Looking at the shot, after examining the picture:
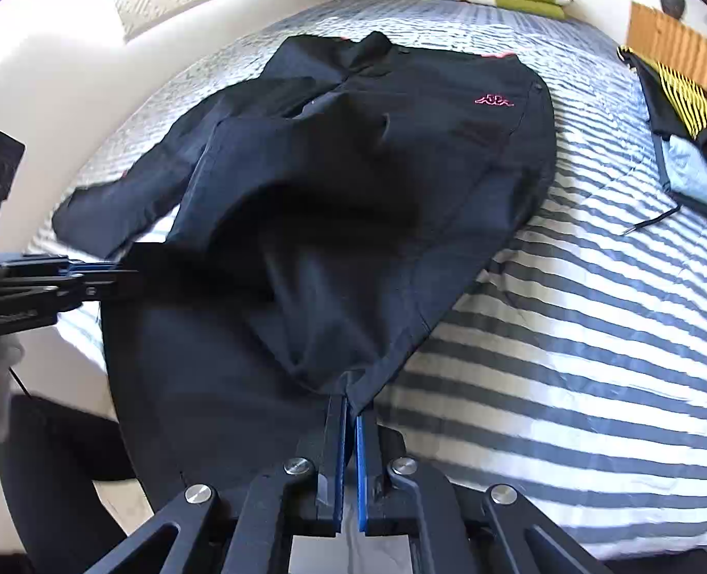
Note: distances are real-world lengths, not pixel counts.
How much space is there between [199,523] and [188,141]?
0.43 metres

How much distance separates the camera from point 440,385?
16.4 centimetres

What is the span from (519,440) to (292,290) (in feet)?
0.50

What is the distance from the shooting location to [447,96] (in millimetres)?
299

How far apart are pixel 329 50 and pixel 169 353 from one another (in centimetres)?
50.1

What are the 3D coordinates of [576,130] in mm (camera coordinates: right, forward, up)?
(262, 272, 195)

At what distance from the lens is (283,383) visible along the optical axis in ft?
0.55

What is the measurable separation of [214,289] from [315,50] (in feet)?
1.50

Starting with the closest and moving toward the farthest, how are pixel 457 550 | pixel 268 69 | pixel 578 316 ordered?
pixel 457 550
pixel 578 316
pixel 268 69

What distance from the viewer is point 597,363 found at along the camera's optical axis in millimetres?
151

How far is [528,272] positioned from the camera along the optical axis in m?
0.19

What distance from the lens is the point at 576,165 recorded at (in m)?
0.24

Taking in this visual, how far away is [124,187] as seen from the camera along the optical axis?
331 millimetres

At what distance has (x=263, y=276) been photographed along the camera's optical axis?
185mm

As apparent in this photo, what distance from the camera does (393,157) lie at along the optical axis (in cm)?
20.8

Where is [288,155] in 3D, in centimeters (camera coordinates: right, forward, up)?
(-3.6, 16.6, 7.5)

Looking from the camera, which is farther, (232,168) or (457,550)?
(232,168)

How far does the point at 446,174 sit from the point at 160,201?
0.30m

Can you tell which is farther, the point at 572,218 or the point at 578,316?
the point at 572,218

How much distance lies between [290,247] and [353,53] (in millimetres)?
402

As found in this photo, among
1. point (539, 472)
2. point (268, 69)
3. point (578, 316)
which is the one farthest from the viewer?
point (268, 69)

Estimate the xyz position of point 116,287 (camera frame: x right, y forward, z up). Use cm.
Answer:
(-14.9, 15.9, 0.4)

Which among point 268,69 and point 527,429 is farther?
point 268,69
